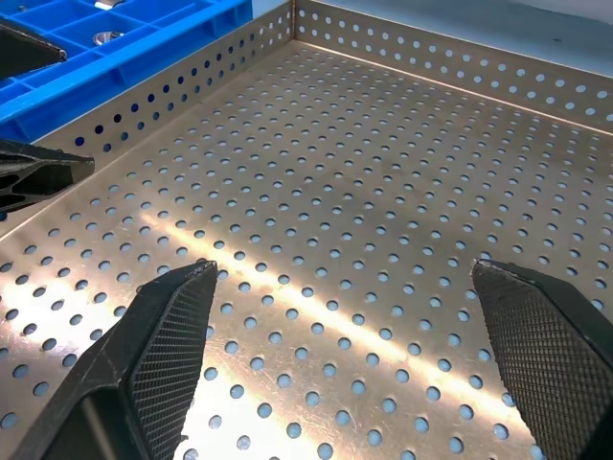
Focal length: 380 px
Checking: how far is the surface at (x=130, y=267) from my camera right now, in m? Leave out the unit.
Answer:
0.225
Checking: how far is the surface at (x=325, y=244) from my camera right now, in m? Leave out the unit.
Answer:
0.239
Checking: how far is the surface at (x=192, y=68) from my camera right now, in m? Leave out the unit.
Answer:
0.320
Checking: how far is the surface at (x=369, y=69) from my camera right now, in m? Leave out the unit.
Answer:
0.387
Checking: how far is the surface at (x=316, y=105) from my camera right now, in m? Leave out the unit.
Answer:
0.342
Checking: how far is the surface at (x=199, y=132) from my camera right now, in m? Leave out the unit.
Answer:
0.312
